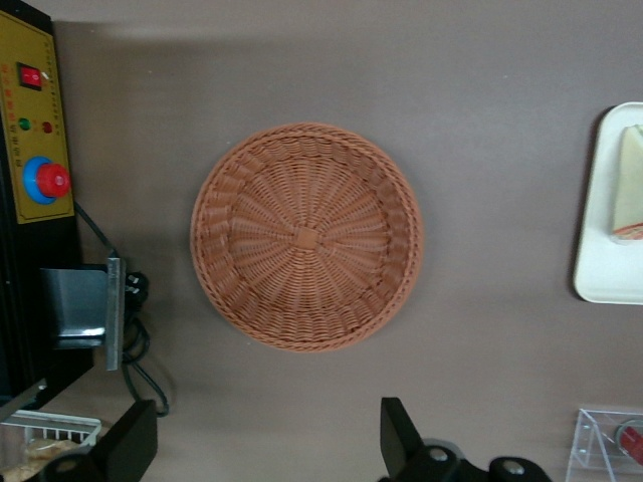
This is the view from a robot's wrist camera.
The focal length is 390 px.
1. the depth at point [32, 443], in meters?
Approximately 0.615 m.
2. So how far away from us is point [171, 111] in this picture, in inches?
Point [171, 111] sits about 20.4 in away.
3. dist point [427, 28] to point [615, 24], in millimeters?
About 228 mm.
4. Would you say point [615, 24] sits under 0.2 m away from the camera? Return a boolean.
False
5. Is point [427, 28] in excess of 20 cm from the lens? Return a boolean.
True
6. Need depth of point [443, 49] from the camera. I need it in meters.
About 0.490 m from the camera.
